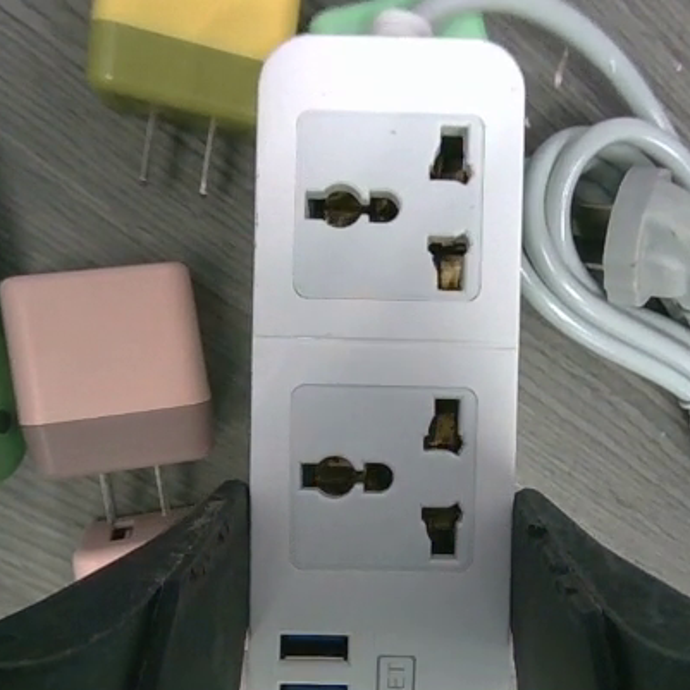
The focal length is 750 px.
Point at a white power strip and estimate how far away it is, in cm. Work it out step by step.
Location: (389, 138)
Edge pixels: (253, 430), (514, 435)
Span in pixels = sqrt((514 - 253)^2 + (435 - 430)^2) = 261 px
True span: about 4.7 cm
Depth = focal length * true span / span in pixels = 750 * 4.7 / 261 = 13.5 cm
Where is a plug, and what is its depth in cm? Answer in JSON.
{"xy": [673, 245], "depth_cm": 18.7}
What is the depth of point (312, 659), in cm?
13.9
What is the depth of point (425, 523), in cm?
13.4
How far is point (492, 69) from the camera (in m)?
0.128
